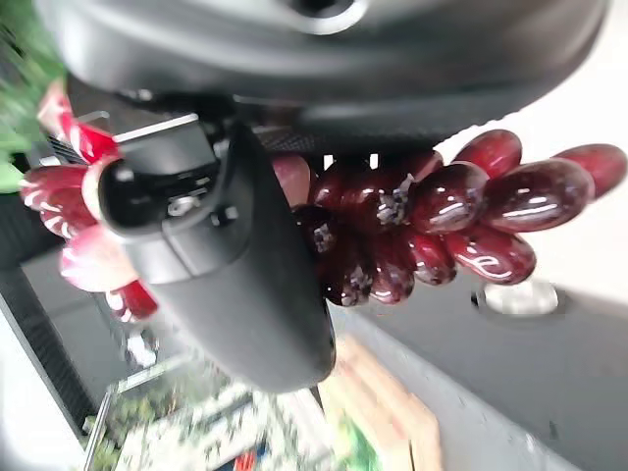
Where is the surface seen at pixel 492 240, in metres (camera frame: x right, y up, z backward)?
(0.057, 0.001, -0.094)

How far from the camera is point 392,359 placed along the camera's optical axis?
0.672 metres

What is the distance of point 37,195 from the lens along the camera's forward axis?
0.092m

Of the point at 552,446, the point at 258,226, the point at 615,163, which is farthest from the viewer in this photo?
the point at 552,446

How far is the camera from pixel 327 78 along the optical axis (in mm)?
50

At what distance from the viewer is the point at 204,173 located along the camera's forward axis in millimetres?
56

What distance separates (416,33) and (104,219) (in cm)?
6.0

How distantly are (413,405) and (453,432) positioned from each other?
0.383 feet

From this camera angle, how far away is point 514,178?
0.087m

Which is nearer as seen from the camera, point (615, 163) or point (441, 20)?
point (441, 20)

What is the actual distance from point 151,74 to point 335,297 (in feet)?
0.253

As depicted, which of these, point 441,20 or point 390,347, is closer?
point 441,20

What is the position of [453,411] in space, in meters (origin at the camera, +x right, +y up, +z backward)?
(0.246, -0.290, -0.515)

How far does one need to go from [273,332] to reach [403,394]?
2.272ft

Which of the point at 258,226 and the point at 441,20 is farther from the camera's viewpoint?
the point at 258,226

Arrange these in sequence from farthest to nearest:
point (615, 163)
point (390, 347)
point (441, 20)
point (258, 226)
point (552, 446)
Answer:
point (390, 347), point (552, 446), point (615, 163), point (258, 226), point (441, 20)

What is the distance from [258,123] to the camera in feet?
0.203

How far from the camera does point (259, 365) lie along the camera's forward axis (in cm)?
8.1

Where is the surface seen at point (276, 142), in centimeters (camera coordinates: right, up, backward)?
(-0.9, 2.6, -7.4)

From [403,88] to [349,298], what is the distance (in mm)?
66

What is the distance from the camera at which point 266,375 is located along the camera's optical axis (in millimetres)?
85

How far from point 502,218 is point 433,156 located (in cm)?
2.8

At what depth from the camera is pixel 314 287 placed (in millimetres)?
85
